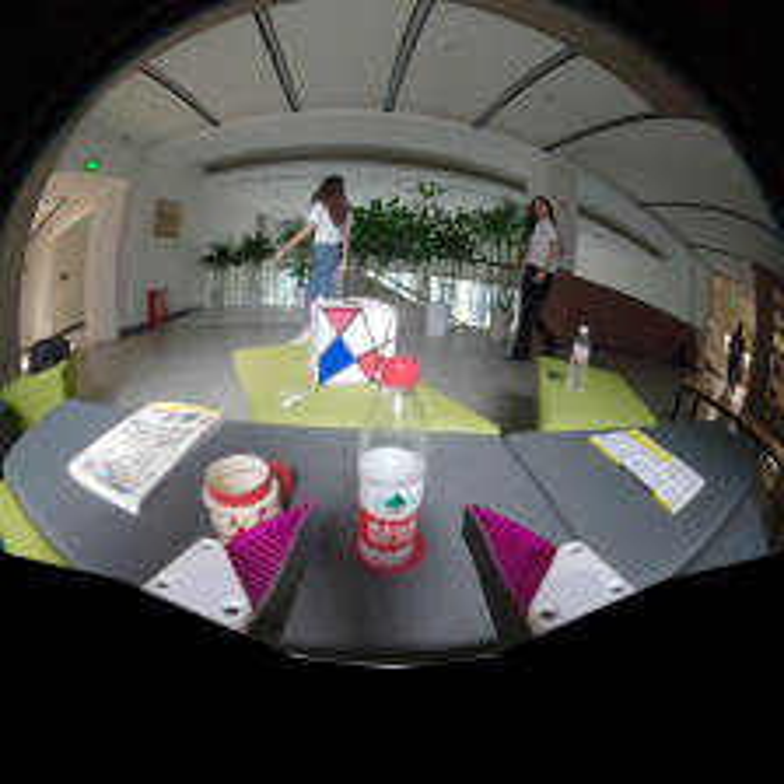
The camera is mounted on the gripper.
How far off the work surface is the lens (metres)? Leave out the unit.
0.292
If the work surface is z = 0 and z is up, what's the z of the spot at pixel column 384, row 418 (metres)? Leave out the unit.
0.186
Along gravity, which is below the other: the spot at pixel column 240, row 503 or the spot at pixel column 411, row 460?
spot at pixel column 240, row 503
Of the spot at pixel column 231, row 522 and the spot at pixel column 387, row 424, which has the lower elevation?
spot at pixel column 231, row 522
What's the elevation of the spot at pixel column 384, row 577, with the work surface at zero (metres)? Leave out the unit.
0.000
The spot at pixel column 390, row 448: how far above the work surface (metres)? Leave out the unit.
0.163
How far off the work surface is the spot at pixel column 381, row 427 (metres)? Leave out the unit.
0.179
